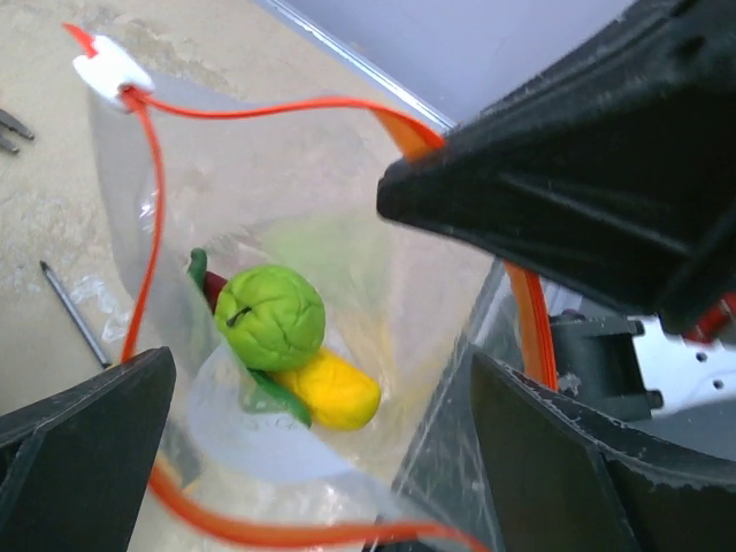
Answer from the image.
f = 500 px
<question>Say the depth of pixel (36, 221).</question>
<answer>0.369m</answer>
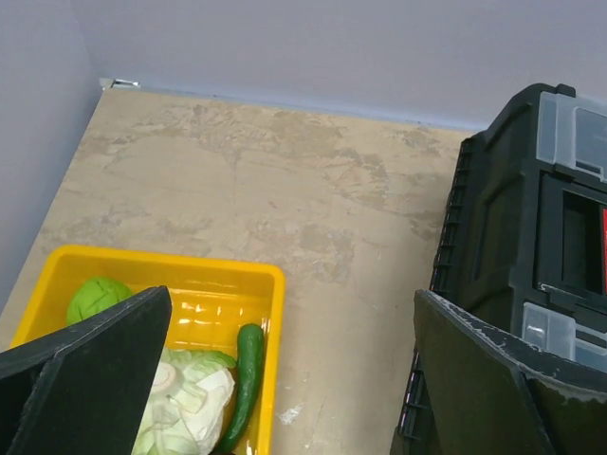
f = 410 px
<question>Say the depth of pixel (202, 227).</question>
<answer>0.535m</answer>
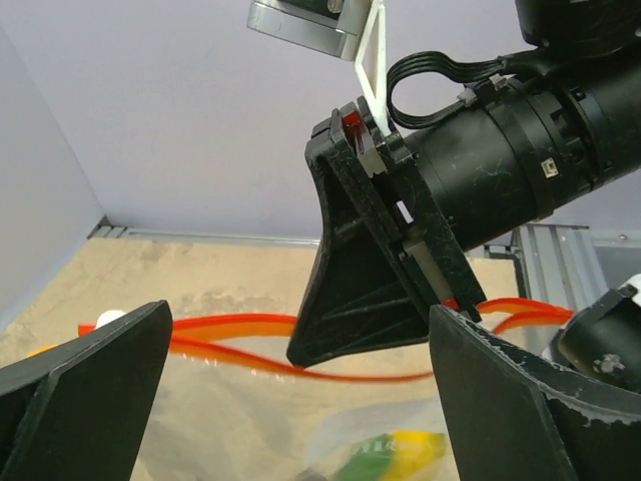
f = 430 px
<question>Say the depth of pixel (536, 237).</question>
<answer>0.620m</answer>
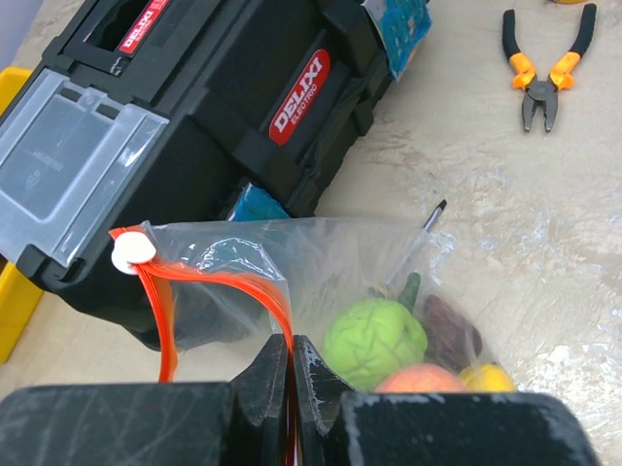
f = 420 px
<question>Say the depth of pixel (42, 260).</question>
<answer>0.232m</answer>
